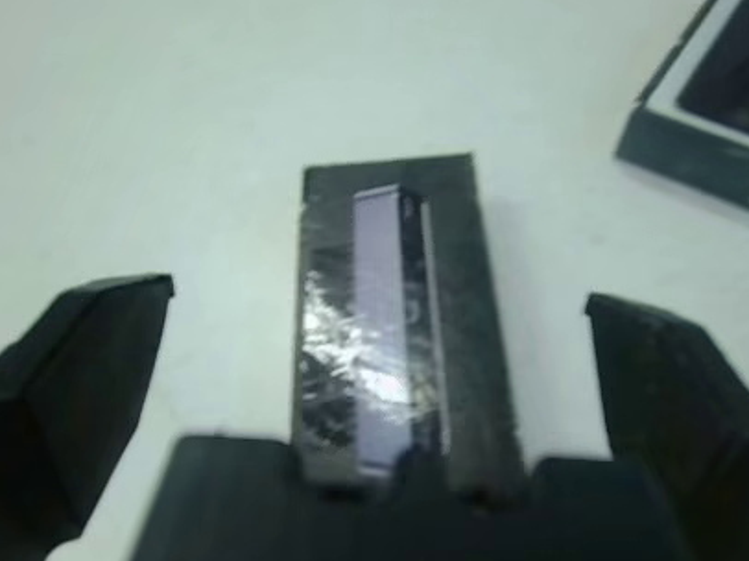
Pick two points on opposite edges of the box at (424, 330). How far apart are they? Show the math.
True size ≈ 5.2 cm
Opposite edges: (298, 342), (498, 324)
Size in the image = √((498 - 298)² + (342 - 324)²) = 201 px
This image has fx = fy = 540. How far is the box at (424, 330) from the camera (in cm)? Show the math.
Depth = focal length · true size / size in the image = 540 · 5.2 / 201 = 14.0 cm
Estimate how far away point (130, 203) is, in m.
0.216
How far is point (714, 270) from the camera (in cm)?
17.4
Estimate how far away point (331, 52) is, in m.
0.248
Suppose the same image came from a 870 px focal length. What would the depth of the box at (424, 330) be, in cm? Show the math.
Depth = focal length · true size / size in the image = 870 · 5.2 / 201 = 22.5 cm
